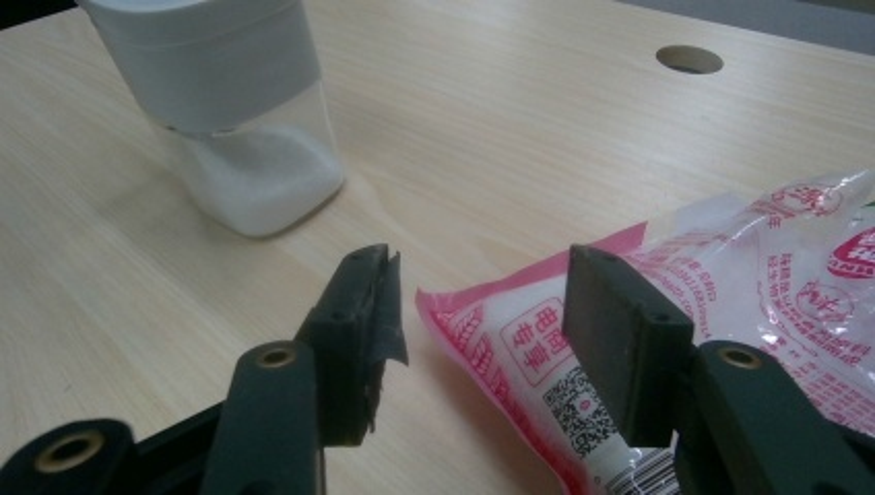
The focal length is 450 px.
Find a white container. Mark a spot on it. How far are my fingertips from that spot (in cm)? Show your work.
Where the fingertips would meet: at (472, 273), depth ≈ 11.2 cm
White container: at (213, 56), depth ≈ 16.3 cm
Forward = object depth - fingertip depth = 16.3 - 11.2 = 5.1 cm
Right of the fingertips ≈ -9.1 cm
Down from the fingertips ≈ -7.7 cm
Straight-line distance = √(forward² + right² + down²) = √(5.1² + (-9.1)² + (-7.7)²) = 13.0 cm
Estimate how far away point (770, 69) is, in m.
0.336
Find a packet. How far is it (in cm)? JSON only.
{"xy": [764, 265], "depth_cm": 14.5}
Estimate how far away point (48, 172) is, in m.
0.286
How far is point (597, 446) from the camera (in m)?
0.121
